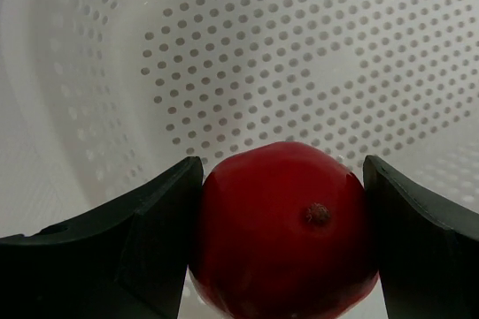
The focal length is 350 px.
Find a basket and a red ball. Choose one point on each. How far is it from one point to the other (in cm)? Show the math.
Basket: at (170, 34), depth ≈ 23.8 cm
Red ball: at (284, 260), depth ≈ 10.5 cm
Offset in the image plane ≈ 12.8 cm
Depth offset = 23.8 - 10.5 = 13.3 cm
Straight-line distance = √(offset in the image plane² + depth offset²) = √(12.8² + 13.3²) = 18.5 cm
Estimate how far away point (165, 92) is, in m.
0.24
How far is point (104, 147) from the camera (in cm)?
19.4
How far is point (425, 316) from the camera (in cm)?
8.4
